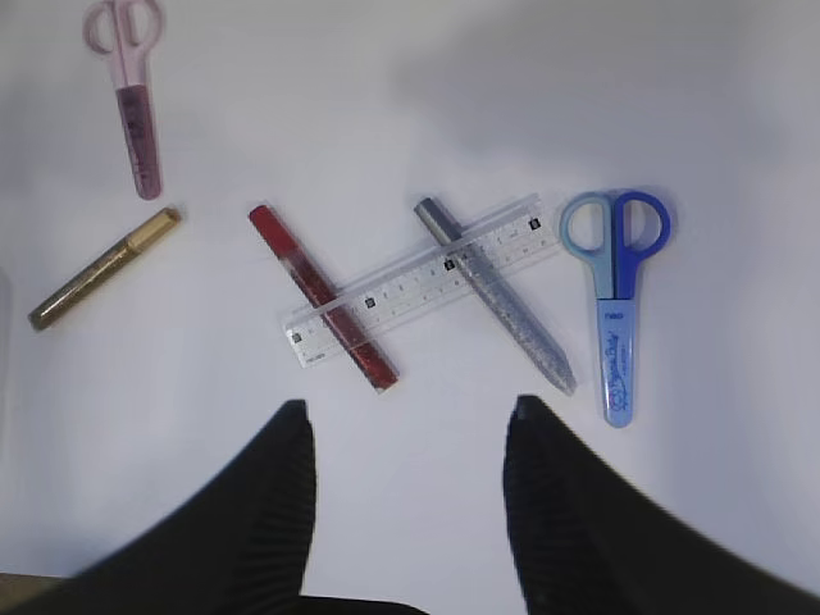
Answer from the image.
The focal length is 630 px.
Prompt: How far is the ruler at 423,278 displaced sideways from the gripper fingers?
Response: Just about 1.3 cm to the right.

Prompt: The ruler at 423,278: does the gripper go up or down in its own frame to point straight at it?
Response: Move the gripper down.

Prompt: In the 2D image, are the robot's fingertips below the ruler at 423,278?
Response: Yes.

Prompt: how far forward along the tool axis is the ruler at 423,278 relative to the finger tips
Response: 21.3 cm forward.

